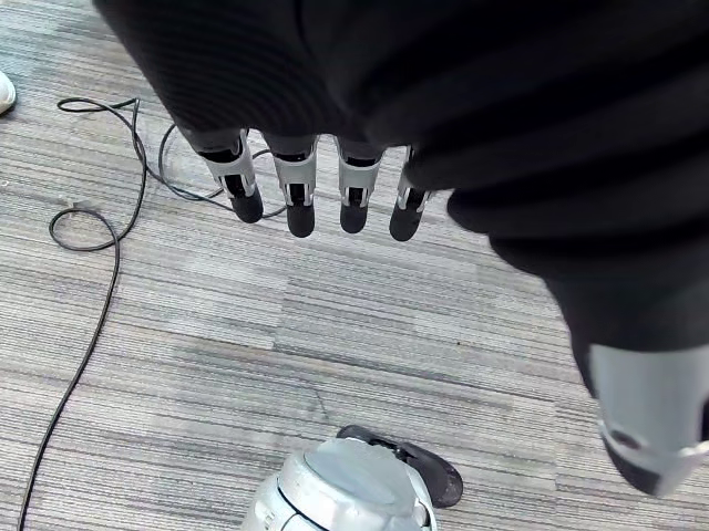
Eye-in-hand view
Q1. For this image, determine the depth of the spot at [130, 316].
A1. 0.502 meters

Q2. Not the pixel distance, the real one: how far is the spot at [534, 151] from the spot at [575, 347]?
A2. 0.073 meters

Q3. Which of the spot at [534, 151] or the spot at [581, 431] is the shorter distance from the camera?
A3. the spot at [534, 151]

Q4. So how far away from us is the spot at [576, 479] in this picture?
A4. 0.513 meters

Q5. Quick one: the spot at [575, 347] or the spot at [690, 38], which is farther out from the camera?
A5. the spot at [575, 347]

